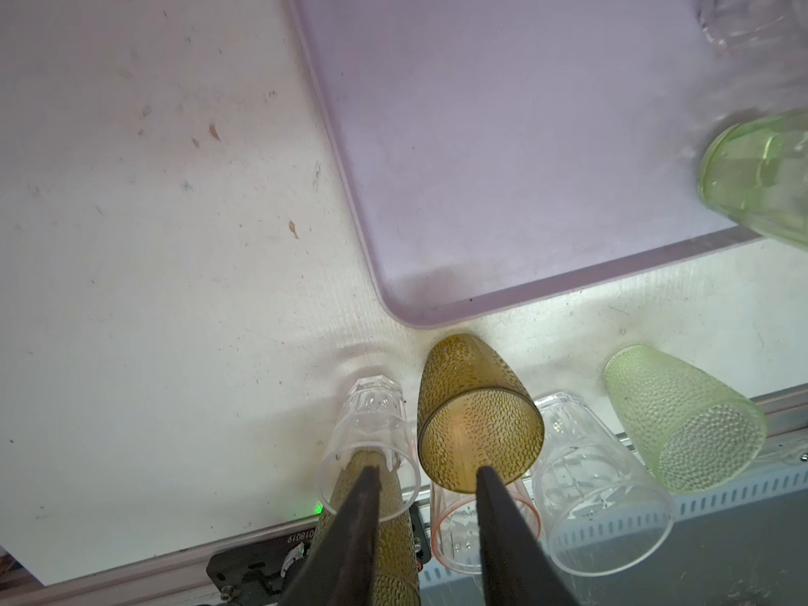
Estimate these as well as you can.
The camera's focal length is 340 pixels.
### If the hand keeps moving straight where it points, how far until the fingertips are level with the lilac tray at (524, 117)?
16.4 cm

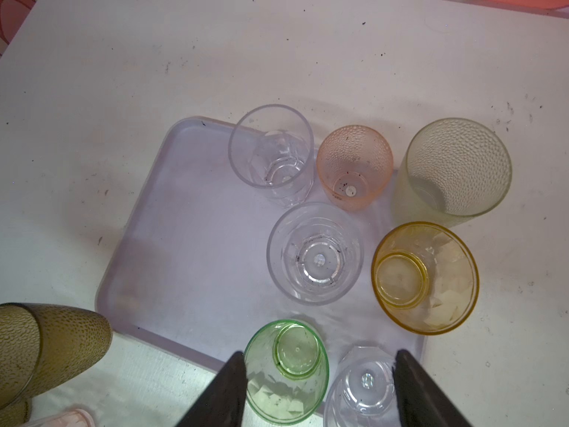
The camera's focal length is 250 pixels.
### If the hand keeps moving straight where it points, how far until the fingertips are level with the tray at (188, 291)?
17.5 cm

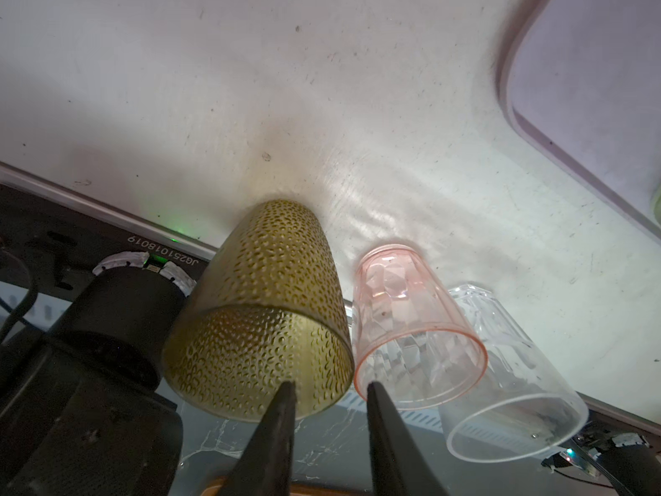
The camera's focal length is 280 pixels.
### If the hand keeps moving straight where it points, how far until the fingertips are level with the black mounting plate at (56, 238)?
9.8 cm

